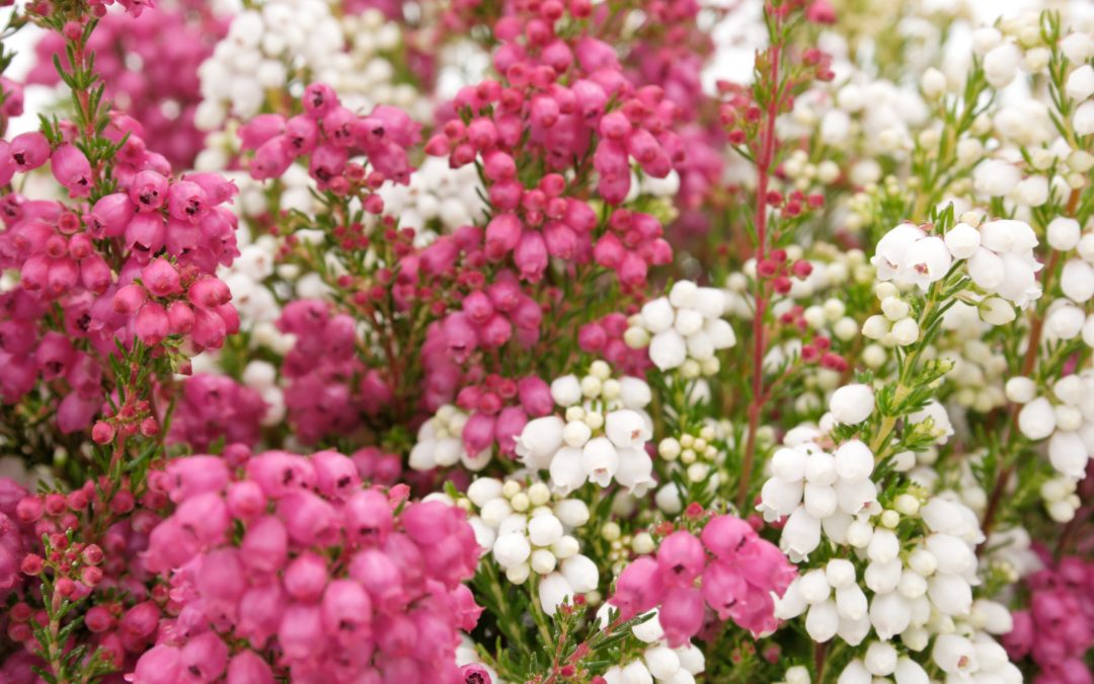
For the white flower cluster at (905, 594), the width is 2.1cm.
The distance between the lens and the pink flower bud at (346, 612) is 15.1cm.
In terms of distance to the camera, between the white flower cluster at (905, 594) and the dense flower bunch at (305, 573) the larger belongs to the white flower cluster.
